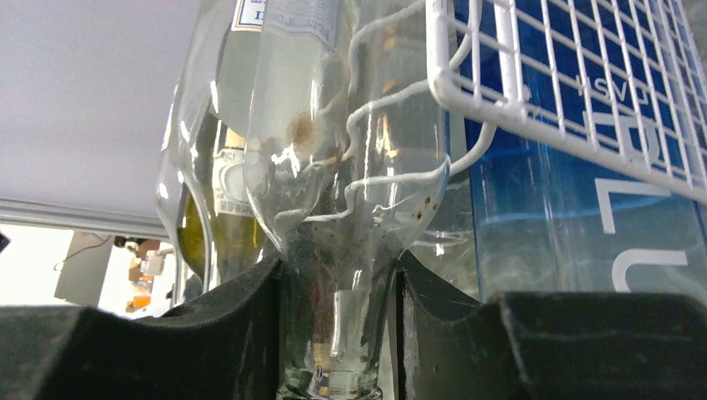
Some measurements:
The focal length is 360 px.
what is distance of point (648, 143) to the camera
10.7 centimetres.

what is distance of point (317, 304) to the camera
10.7 centimetres.

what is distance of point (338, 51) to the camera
11.5 centimetres.

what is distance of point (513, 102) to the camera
7.7 centimetres.

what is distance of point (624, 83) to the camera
10.8 centimetres.

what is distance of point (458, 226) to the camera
25.6 centimetres.

